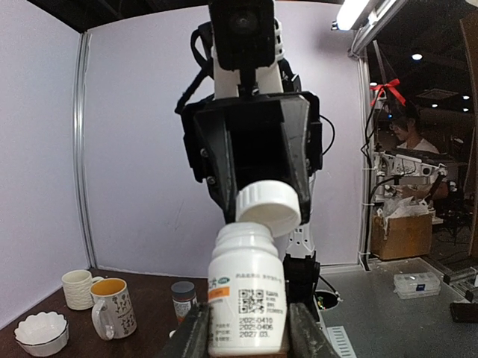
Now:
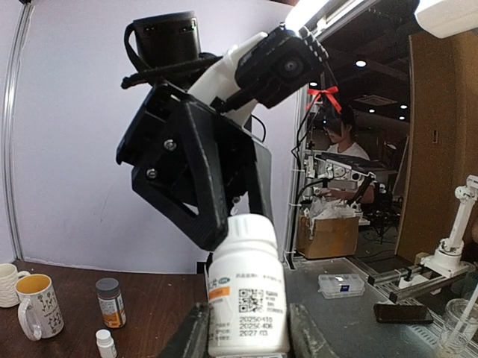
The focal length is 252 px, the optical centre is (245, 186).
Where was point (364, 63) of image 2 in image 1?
[420, 56]
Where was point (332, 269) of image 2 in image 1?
[407, 269]
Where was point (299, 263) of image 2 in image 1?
[374, 265]
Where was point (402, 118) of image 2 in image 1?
[466, 109]
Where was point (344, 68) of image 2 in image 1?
[402, 63]
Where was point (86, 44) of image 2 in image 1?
[147, 63]
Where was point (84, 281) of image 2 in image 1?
[158, 287]
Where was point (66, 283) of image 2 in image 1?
[140, 289]
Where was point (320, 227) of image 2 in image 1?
[393, 226]
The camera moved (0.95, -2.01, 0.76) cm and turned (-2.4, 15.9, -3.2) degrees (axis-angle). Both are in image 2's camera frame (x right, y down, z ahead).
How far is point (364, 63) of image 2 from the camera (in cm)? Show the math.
Same point in image 1: (420, 56)
Lens distortion: too large to triangulate
Depth by eye ≈ 355.8 cm
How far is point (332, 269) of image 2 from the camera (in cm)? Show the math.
Same point in image 1: (407, 269)
Lens distortion: too large to triangulate
Depth by eye ≈ 80.2 cm
